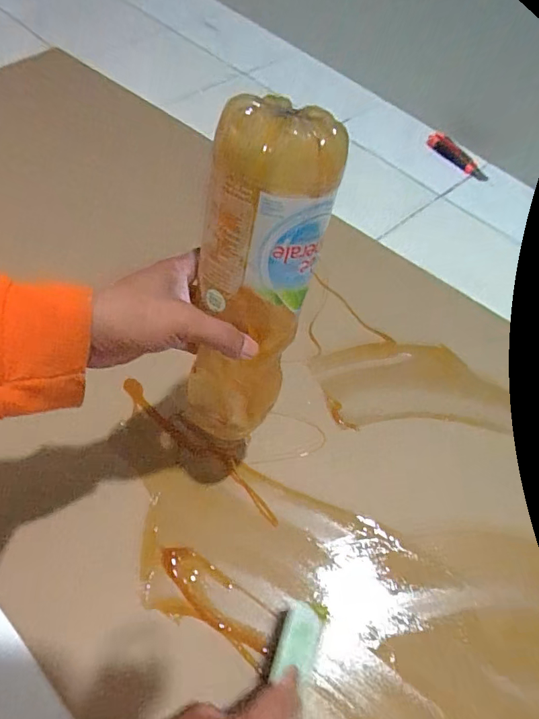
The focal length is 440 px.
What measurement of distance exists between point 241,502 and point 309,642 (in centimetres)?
16.1

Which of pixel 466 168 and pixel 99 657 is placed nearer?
pixel 99 657

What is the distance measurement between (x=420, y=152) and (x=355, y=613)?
0.87 meters

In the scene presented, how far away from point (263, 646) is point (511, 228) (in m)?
0.84

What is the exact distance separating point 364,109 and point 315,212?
2.772 ft

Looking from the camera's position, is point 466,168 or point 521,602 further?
point 466,168

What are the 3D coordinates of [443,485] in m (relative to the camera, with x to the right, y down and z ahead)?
(0.218, 0.158, 0.551)

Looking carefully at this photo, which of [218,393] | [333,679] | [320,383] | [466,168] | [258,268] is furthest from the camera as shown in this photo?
[466,168]

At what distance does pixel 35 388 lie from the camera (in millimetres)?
300

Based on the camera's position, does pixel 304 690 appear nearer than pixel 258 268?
No

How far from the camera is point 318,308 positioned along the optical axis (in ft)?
2.25

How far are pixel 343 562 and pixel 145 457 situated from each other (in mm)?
273

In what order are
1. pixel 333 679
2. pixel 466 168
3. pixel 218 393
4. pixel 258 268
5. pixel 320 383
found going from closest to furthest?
pixel 258 268
pixel 218 393
pixel 333 679
pixel 320 383
pixel 466 168

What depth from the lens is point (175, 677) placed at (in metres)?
0.45

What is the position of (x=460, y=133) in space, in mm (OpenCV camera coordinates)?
(464, -551, 1073)

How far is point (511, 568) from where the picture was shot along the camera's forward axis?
1.611 ft

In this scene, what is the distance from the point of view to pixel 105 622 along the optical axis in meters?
0.47

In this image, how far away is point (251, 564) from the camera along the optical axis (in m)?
0.50

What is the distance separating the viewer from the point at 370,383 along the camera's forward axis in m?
0.63

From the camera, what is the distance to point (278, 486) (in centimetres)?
54.6

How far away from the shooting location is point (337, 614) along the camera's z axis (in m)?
0.48

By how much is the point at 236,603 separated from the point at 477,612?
26.1cm

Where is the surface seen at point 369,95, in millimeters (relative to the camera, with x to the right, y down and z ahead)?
(224, -594, 989)
